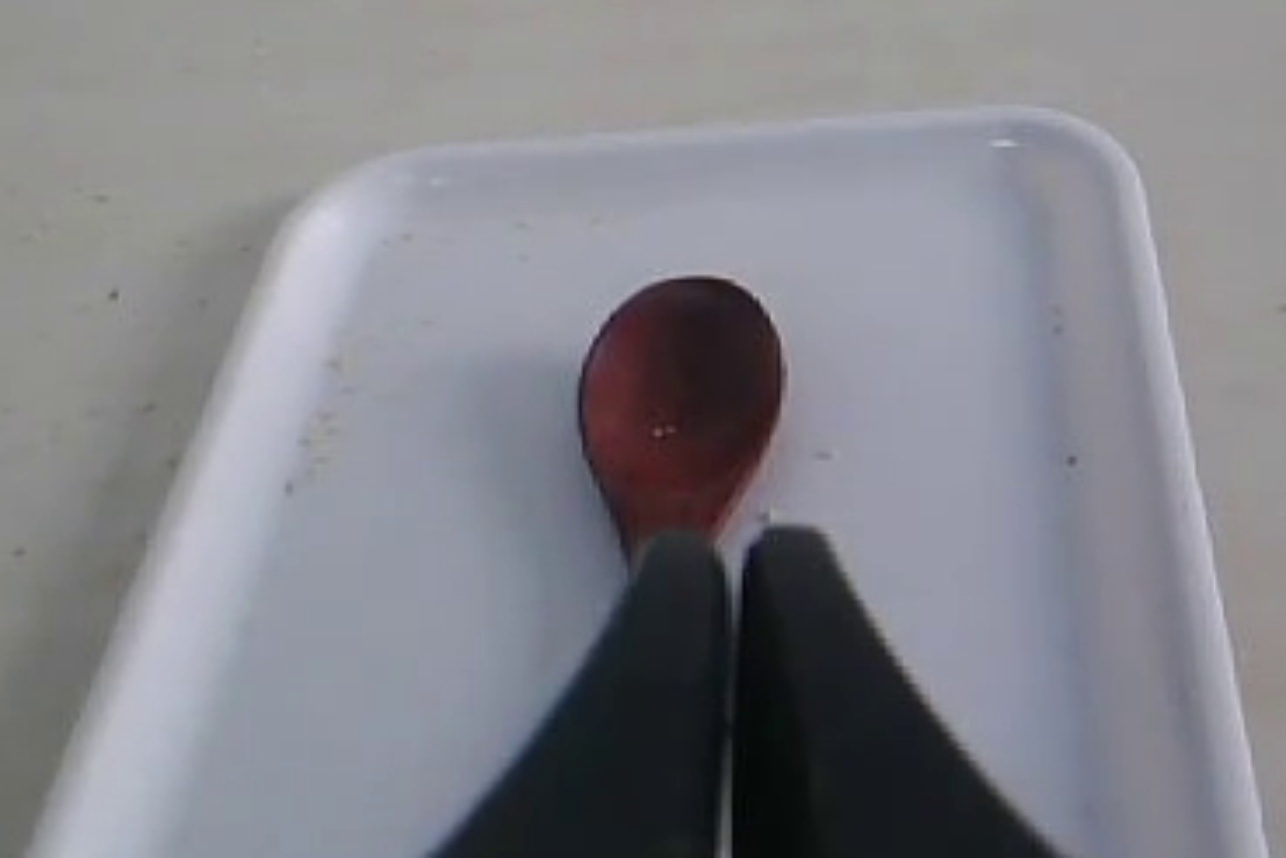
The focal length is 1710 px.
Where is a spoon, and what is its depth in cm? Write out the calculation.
Pixel: (677, 402)
Edges: (584, 439), (781, 382)
Size in pixels = √((781 − 584)² + (439 − 382)²) = 205 px
True size ≈ 4.0 cm
Depth = focal length × true size ÷ size in pixels = 1710 × 4.0 ÷ 205 = 33.4 cm
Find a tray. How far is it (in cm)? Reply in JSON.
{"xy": [378, 580], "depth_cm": 32.4}
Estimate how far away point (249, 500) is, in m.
0.343
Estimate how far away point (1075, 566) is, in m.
0.303
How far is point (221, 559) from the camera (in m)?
0.331
